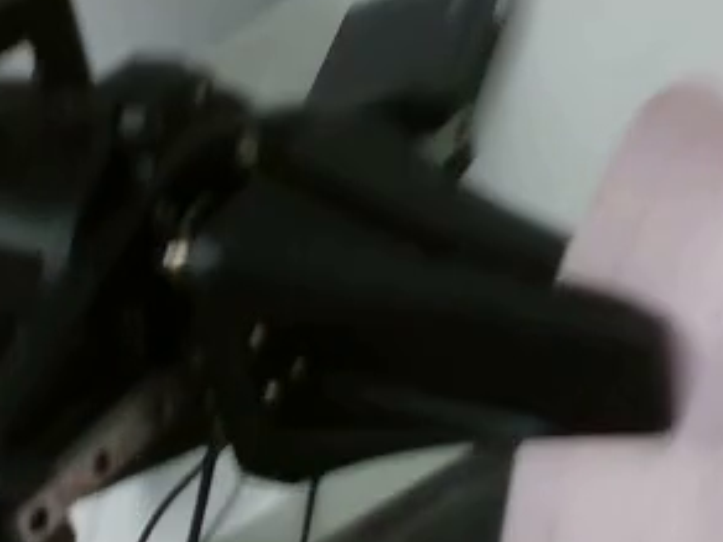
Query: depth of the spot at pixel column 134, row 372
Result: 9.5 inches
Query: Can you tell how far the spot at pixel column 63, row 332 is from the camera?
Result: 9.1 inches
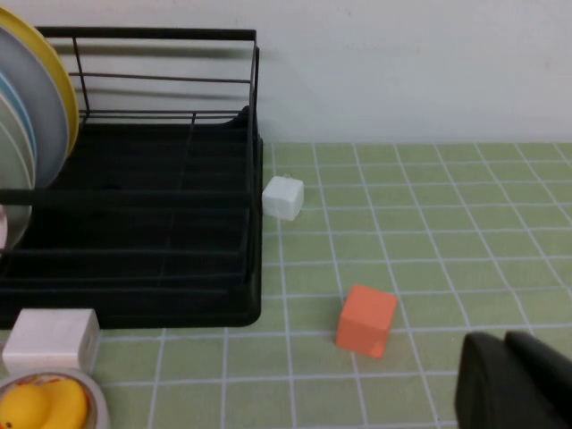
Query: depth of the orange cube at column 366, row 320
Result: 15.9 inches
Query: Can you tell how far the rack at column 162, row 37 is from the camera?
Result: 22.5 inches
